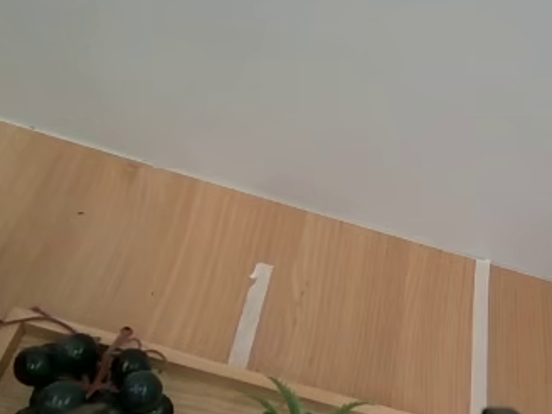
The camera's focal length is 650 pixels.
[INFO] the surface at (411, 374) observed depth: 17 inches
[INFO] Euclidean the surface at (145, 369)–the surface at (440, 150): 9 inches
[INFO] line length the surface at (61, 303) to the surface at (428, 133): 10 inches
